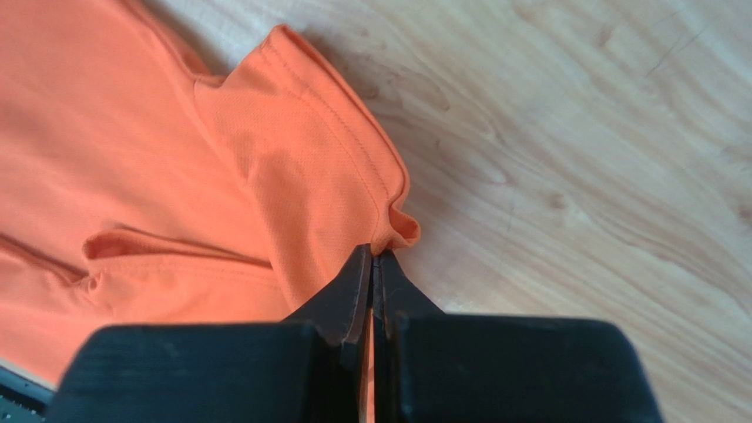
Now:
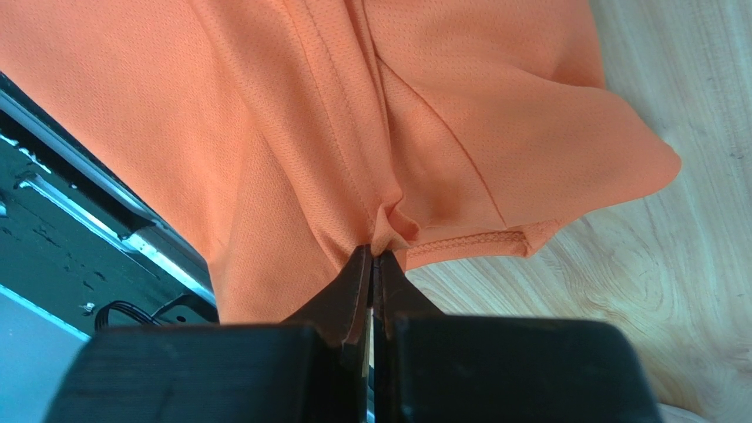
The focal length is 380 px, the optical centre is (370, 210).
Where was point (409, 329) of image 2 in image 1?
on the gripper
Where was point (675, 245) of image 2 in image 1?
hidden
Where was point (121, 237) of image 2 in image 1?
out of view
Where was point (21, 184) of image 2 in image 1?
out of view
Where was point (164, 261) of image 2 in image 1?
out of view
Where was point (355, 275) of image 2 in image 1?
on the gripper
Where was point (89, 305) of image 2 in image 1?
out of view
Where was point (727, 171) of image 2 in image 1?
hidden
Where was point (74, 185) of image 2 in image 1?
out of view
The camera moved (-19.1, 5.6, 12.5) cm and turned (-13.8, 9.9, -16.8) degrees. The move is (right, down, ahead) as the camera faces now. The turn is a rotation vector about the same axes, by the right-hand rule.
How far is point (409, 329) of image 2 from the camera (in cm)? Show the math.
In image 1: it moves with the camera, so can't triangulate
Depth by eye ≈ 3.4 cm
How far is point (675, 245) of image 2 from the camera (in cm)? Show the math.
In image 1: hidden, so can't triangulate
Depth by eye ≈ 18.4 cm
